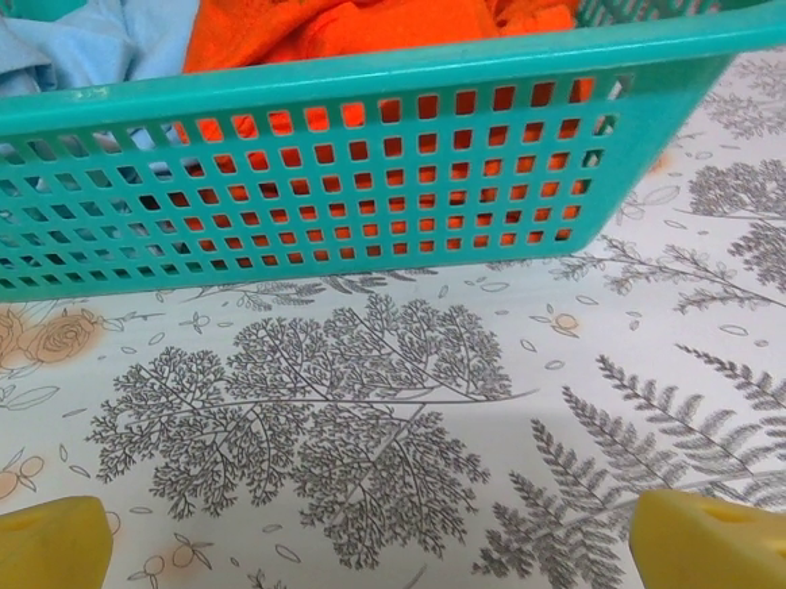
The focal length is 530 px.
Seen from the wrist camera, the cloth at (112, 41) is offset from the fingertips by 11.3 centimeters left.
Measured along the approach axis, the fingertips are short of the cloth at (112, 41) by 19.6 centimeters.
